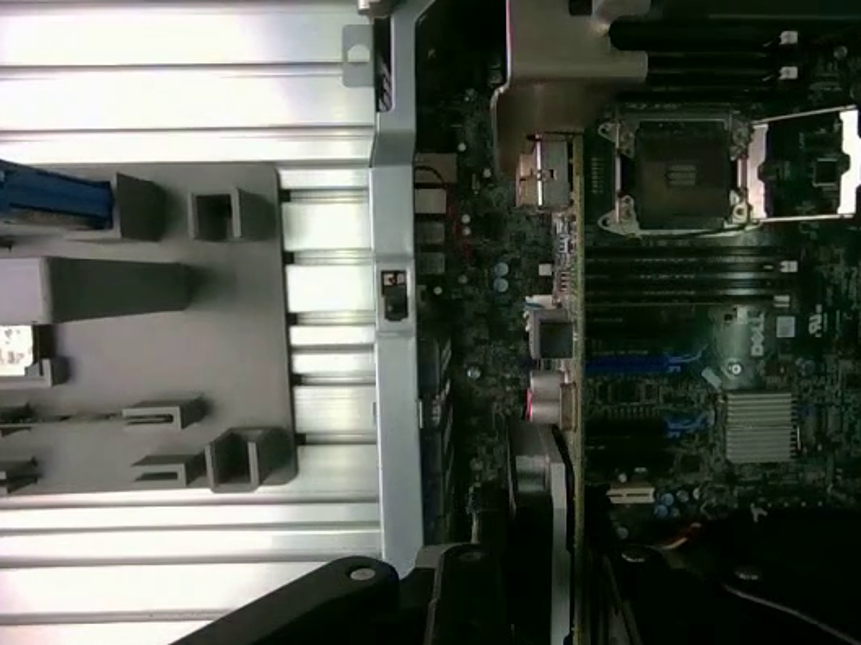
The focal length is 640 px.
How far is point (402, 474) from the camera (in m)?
0.252
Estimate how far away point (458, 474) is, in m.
0.404
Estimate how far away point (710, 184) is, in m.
0.390
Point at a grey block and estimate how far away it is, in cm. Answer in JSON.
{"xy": [34, 290], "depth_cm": 26.6}
